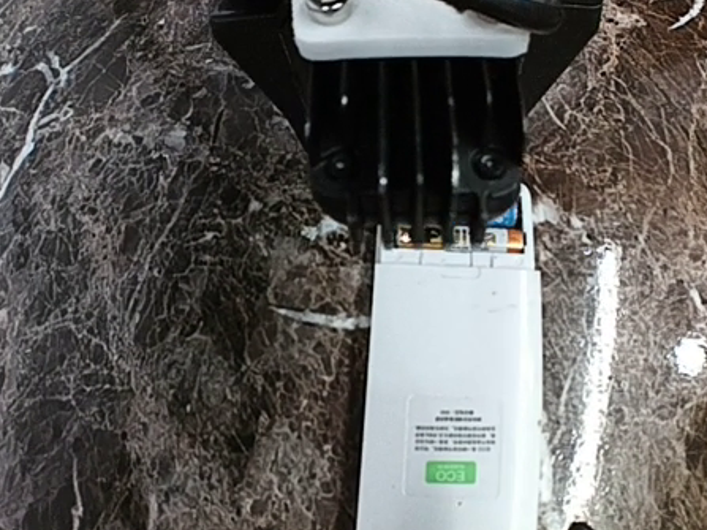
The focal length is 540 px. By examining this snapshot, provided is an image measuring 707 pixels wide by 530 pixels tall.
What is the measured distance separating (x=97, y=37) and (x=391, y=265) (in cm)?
20.6

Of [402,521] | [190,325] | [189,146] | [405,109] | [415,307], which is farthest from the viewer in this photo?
[189,146]

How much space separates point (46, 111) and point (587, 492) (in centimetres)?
28.8

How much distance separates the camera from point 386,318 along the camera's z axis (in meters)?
0.168

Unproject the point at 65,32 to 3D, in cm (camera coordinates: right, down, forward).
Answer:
(-16.0, -13.0, 25.5)

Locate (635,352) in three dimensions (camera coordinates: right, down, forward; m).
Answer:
(0.099, 0.030, 0.173)

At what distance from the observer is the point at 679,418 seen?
16.3 centimetres

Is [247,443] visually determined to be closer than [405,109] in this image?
No

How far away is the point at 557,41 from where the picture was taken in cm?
13.4

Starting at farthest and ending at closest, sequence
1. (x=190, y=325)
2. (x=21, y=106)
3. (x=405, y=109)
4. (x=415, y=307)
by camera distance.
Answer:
(x=21, y=106)
(x=190, y=325)
(x=415, y=307)
(x=405, y=109)

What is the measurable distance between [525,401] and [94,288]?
0.165 meters

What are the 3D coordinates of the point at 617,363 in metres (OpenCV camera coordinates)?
(0.092, 0.034, 0.172)

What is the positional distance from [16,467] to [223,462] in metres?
0.091

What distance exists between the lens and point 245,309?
19.1 cm

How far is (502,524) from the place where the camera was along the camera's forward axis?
0.467ft

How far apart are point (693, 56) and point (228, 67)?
22.1cm

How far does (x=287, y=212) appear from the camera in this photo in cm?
20.2

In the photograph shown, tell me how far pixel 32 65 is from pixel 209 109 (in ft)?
0.409

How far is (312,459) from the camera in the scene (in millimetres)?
171

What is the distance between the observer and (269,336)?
187mm

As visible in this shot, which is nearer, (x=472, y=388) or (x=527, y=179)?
(x=472, y=388)

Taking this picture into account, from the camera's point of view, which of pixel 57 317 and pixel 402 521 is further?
pixel 57 317

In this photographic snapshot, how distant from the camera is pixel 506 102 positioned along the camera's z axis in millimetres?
77
